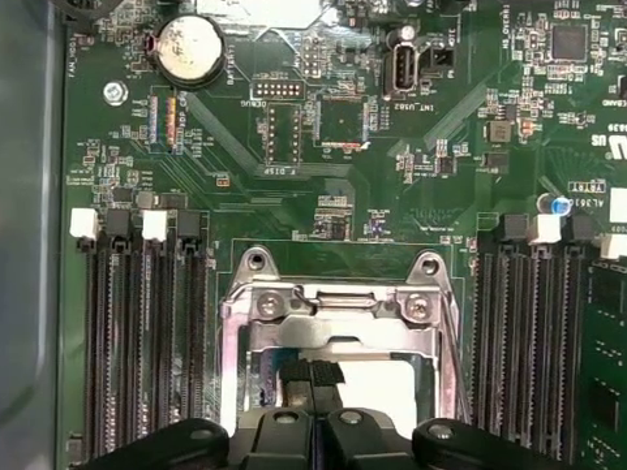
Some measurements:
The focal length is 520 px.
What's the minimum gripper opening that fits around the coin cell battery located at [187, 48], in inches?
about 0.9 inches

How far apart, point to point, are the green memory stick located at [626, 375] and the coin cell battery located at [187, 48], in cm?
about 16.0 centimeters

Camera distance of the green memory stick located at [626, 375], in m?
about 0.145 meters

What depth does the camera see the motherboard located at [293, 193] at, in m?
about 0.167 meters

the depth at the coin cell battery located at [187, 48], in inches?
about 6.3 inches

